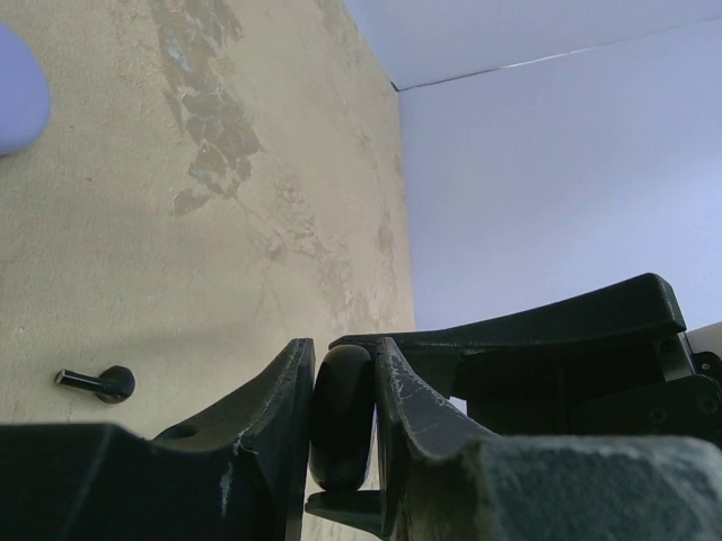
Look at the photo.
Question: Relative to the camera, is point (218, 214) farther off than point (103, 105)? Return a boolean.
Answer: true

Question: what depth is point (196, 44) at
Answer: Looks like 11.0 in.

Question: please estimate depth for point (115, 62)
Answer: The depth is 8.5 in.

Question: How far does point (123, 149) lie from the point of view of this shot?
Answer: About 8.5 in from the camera.

